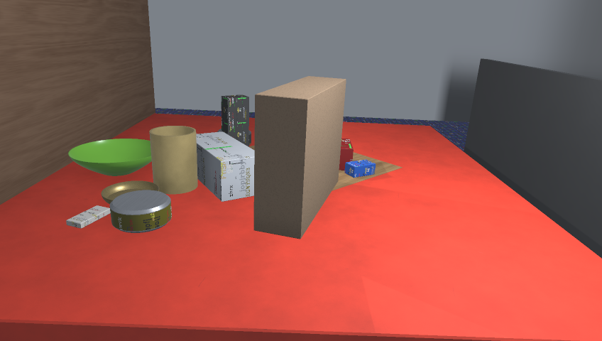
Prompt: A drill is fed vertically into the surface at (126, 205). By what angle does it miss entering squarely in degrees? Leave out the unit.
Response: 0

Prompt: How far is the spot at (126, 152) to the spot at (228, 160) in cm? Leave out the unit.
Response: 31

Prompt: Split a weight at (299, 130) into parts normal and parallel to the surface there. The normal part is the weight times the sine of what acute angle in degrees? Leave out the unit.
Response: 0

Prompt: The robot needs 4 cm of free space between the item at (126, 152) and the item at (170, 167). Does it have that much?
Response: no

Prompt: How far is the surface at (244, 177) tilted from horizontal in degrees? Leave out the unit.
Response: 90

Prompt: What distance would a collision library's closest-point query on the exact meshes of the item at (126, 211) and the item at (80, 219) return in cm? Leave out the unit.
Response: 2

